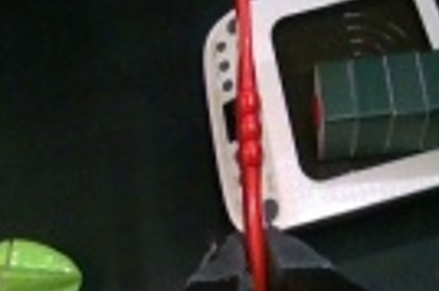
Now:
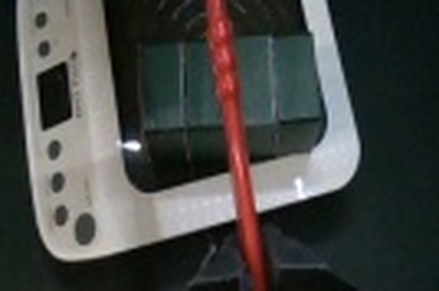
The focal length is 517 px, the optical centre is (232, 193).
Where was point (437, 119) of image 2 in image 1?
out of view
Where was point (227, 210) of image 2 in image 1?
[383, 193]
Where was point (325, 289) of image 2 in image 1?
on the gripper
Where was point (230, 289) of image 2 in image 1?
on the gripper
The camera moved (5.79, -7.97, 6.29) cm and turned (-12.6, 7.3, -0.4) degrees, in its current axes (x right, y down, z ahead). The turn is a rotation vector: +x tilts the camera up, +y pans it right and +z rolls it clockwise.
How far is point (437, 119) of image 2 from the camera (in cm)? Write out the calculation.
Match in image 1: out of view, so can't triangulate
Depth by eye ≈ 32.0 cm
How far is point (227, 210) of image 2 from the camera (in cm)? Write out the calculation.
Match in image 1: (383, 193)
Lens distortion: small
Corrected for the turn = (383, 193) rotated by (12.6, -7.3, 0.4) degrees = (317, 80)
Disparity in y = 80 - 210 = -130 px
Pixels from centre = 80 - 193 = -113 px
Depth = (focal length · move down - pixels from centre · move ahead) / disparity = (517 · (-7.97) - (-113) · 6.29) / (-130) = (-4120.49 - (-710.77)) / (-130) = -3409.72 / (-130) = 26.2 cm
